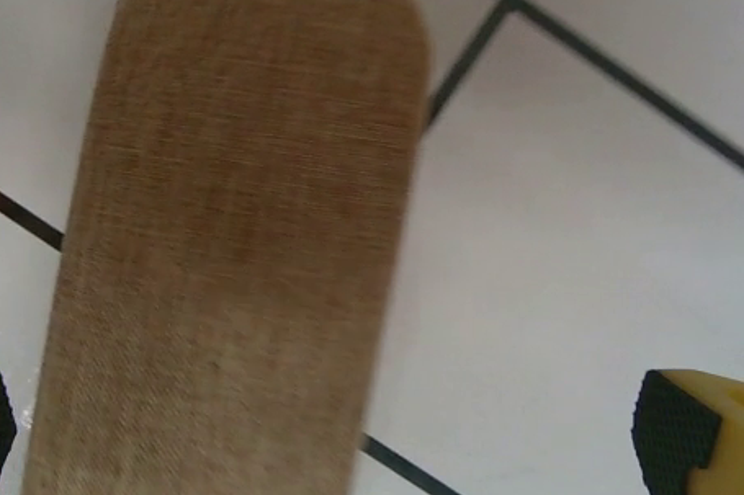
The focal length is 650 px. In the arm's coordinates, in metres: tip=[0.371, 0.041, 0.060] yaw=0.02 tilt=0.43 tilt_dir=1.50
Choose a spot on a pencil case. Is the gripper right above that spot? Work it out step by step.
Pencil case: at (250, 229)
Going straight down, the gripper lands at: (316, 352)
Offset right in the picture ≈ -0.012 m
Offset up in the picture ≈ 0.022 m
Picture right, in the arm's axes = (cos(yaw), sin(yaw)) = (cos(0.02), sin(0.02)) = (1.000, 0.020)
Picture up, in the arm's axes = (-sin(yaw), cos(yaw)) = (-0.020, 1.000)
Move = offset right × picture right + offset up × picture up = -0.012 × (1.000, 0.020) + 0.022 × (-0.020, 1.000) = (-0.012, 0.022) m
New position = tip + move = (0.371, 0.041) + (-0.012, 0.022) = (0.359, 0.063) m
Distance to move = √((-0.012)² + 0.022²) = 0.025 m
Lined up (within 0.02 m)? 0.025 ≥ 0.02, so no
